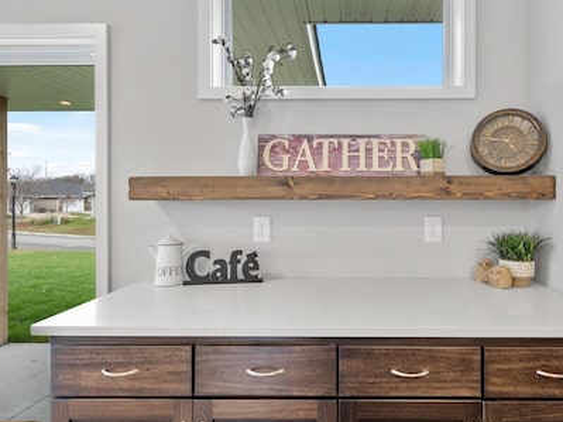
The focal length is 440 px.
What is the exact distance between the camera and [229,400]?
133cm

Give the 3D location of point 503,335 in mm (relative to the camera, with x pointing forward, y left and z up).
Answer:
(1211, -636, -356)

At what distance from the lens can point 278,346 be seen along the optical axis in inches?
52.0

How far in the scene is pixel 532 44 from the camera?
5.97ft

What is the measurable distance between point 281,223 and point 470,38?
3.93 feet

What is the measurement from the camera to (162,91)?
6.83ft

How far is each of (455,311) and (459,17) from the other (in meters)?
1.37

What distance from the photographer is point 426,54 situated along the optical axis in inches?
81.8

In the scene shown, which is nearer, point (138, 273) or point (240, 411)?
point (240, 411)

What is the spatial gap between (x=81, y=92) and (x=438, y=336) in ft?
6.62

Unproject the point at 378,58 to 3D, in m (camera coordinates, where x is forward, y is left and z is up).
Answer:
(2.10, -0.48, 0.75)

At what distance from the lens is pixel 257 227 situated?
2.05 m

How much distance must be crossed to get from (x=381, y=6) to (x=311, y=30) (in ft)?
1.21

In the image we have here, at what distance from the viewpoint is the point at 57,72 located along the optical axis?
7.56ft

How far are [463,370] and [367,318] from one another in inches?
12.3

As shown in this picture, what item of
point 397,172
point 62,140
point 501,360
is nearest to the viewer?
point 501,360

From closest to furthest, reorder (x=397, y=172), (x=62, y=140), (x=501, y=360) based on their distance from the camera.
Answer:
(x=501, y=360) < (x=397, y=172) < (x=62, y=140)

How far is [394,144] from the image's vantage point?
1936 mm

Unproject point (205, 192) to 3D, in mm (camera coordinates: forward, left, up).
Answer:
(1900, 307, 79)

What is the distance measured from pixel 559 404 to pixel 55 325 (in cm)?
147

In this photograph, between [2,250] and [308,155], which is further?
[2,250]

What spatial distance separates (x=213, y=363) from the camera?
1.35m

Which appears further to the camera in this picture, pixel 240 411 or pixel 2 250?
pixel 2 250
